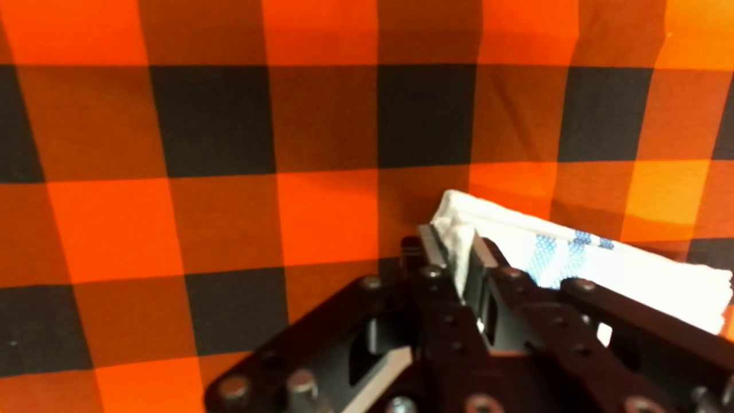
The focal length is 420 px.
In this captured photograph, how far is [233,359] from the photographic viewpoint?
18.5 centimetres

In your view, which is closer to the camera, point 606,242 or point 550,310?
point 550,310

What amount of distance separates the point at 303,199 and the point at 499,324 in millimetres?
88

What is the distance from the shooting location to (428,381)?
8.8 centimetres

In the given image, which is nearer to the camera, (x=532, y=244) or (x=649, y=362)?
(x=649, y=362)

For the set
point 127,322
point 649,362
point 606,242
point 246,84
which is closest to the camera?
point 649,362

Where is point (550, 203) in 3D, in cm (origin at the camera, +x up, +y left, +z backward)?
(0.1, -8.3, -18.9)

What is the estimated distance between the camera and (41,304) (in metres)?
0.162

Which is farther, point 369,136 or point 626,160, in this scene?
point 626,160

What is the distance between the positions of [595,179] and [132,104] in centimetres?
19.0

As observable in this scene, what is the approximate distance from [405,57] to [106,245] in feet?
0.437

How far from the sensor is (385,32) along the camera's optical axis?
0.153 metres

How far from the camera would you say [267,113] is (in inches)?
6.10

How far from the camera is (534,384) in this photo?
0.088 meters

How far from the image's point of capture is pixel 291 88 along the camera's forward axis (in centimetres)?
15.4

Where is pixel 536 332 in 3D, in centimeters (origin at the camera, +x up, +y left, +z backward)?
(-2.9, -3.9, -9.6)

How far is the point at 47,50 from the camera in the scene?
136 millimetres

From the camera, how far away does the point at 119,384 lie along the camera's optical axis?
179 millimetres

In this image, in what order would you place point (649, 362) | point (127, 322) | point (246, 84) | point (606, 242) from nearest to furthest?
point (649, 362) < point (246, 84) < point (127, 322) < point (606, 242)

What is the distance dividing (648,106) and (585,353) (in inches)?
5.55

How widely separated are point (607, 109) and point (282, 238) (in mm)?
147

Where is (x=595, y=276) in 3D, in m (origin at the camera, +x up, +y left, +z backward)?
(-0.032, -0.104, -0.191)

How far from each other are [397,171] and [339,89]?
0.040 m
